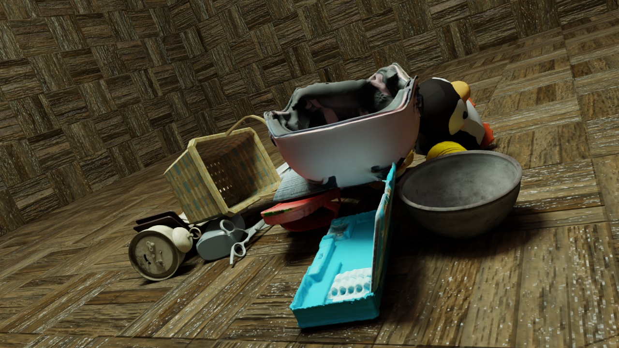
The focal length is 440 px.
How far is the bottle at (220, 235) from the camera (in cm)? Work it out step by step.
Endpoints: (239, 214), (202, 258)
Actual size ≈ 10.8 cm
Size in the image = sqrt((239 - 202)^2 + (258 - 214)^2) = 57 px
Distance from the camera = focal length * actual size / size in the image = 440 * 10.8 / 57 = 83.4 cm
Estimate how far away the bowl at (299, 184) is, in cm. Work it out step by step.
Endpoints: (273, 196), (337, 186)
Actual size ≈ 11.3 cm
Size in the image = sqrt((337 - 273)^2 + (196 - 186)^2) = 65 px
Distance from the camera = focal length * actual size / size in the image = 440 * 11.3 / 65 = 76.5 cm
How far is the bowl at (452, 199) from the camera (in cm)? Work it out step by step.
Endpoints: (397, 192), (519, 192)
Actual size ≈ 15.1 cm
Size in the image = 519 - 397 = 122 px
Distance from the camera = focal length * actual size / size in the image = 440 * 15.1 / 122 = 54.5 cm
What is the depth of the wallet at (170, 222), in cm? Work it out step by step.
Endpoints: (136, 220), (192, 246)
Actual size ≈ 11.6 cm
Size in the image = sqrt((192 - 136)^2 + (246 - 220)^2) = 62 px
Distance from the camera = focal length * actual size / size in the image = 440 * 11.6 / 62 = 82.3 cm
